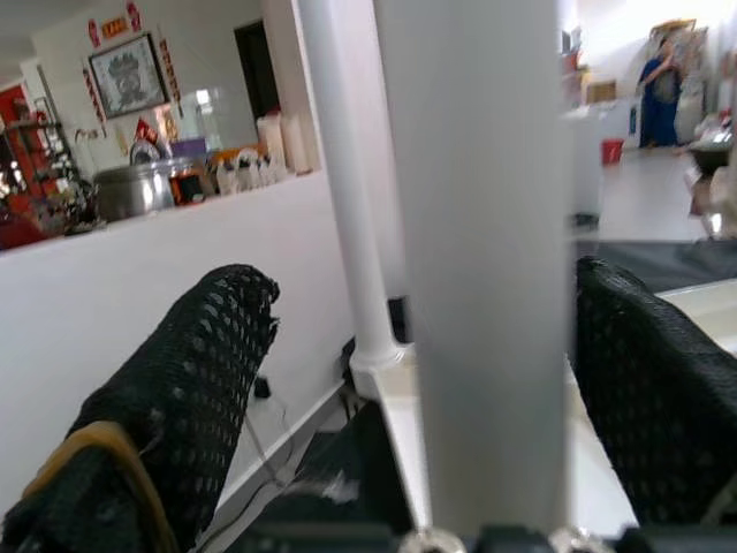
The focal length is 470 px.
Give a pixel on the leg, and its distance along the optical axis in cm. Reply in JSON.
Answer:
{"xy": [478, 255], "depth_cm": 7.0}

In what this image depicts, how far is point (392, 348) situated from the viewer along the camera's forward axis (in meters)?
0.536

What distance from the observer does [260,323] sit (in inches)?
3.48

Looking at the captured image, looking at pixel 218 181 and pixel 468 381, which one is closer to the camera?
pixel 468 381

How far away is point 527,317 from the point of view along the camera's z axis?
0.238 feet

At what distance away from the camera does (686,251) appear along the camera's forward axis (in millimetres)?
846

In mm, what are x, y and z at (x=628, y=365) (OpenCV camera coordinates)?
(39, 15, 69)

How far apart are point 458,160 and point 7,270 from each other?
963 millimetres

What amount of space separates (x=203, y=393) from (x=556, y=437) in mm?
59

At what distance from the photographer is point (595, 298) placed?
0.077 m

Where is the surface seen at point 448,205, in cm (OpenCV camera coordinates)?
(1.2, -0.9, 6.9)

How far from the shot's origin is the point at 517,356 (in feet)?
0.241

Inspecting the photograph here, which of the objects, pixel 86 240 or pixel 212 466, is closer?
pixel 212 466

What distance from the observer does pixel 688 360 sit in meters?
0.061

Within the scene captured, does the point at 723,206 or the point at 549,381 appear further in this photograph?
the point at 723,206

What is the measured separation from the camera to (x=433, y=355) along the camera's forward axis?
0.077m

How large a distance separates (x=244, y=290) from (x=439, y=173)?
4.2 cm
